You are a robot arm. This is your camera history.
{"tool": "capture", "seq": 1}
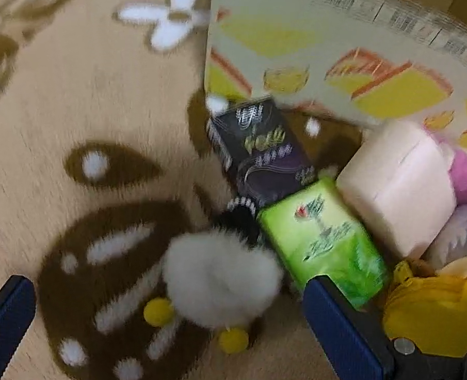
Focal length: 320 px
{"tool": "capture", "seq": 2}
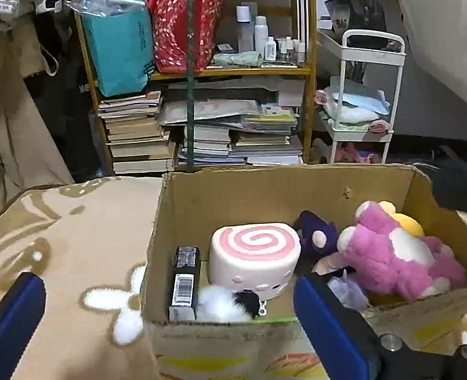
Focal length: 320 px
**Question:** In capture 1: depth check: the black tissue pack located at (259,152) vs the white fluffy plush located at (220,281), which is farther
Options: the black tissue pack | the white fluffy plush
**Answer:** the black tissue pack

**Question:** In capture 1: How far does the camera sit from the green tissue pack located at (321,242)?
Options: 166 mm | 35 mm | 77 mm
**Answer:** 166 mm

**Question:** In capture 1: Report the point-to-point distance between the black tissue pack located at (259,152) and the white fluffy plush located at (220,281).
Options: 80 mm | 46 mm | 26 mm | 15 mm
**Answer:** 80 mm

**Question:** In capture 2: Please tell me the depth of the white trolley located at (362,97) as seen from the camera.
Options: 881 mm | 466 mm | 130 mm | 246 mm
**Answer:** 881 mm

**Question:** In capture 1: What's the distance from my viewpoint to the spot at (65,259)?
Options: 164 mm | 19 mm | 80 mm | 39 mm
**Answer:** 164 mm

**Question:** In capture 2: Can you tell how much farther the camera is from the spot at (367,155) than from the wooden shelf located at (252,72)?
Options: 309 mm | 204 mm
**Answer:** 309 mm

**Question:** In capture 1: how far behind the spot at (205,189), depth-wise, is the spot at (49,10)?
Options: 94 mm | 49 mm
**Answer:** 49 mm

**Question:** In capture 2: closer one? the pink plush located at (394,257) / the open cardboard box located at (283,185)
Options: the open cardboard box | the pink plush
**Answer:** the pink plush

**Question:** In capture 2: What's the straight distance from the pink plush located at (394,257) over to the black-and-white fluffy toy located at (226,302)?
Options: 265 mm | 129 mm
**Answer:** 129 mm

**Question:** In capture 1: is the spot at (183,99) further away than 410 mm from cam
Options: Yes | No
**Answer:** No

